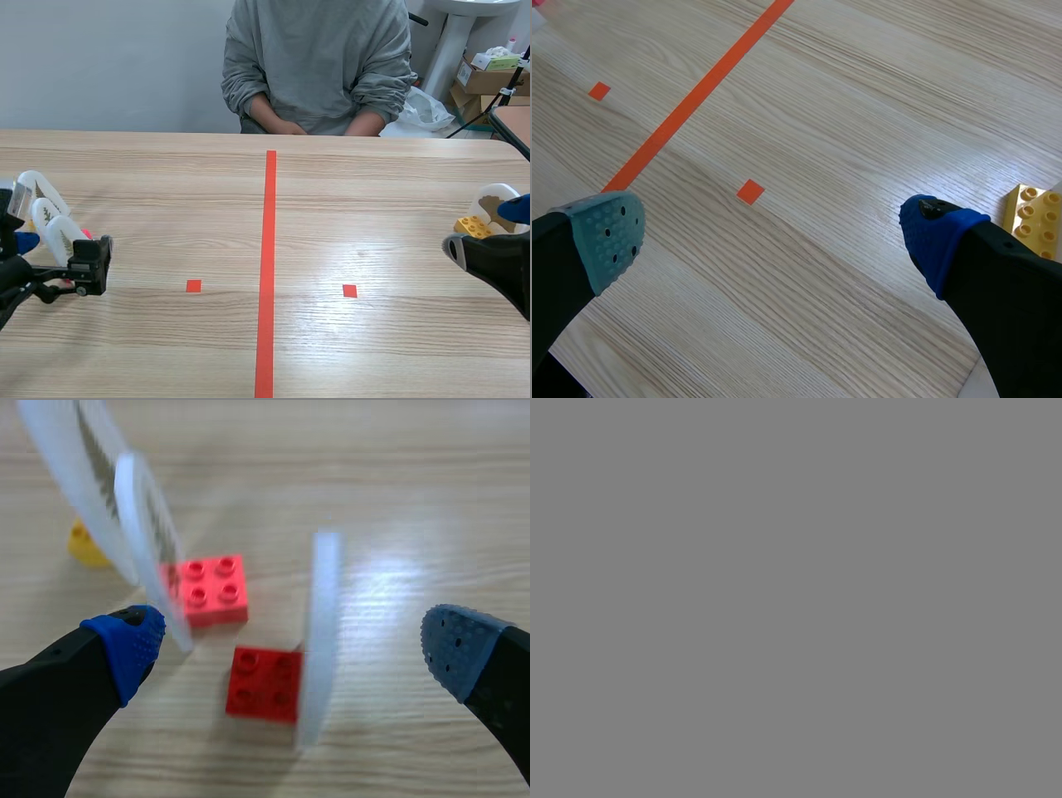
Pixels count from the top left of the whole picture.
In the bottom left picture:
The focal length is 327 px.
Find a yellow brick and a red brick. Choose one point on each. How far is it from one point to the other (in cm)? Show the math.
Yellow brick: at (87, 551), depth ~ 18.4 cm
Red brick: at (265, 684), depth ~ 15.2 cm
Difference in the image plane ~ 12.2 cm
Depth difference = 18.4 - 15.2 = 3.2 cm
Straight-line distance = sqrt(difference in the image plane**2 + depth difference**2) = sqrt(12.2**2 + 3.2**2) = 12.6 cm
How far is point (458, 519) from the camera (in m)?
0.22
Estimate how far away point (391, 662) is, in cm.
17.5
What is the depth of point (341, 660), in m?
0.17
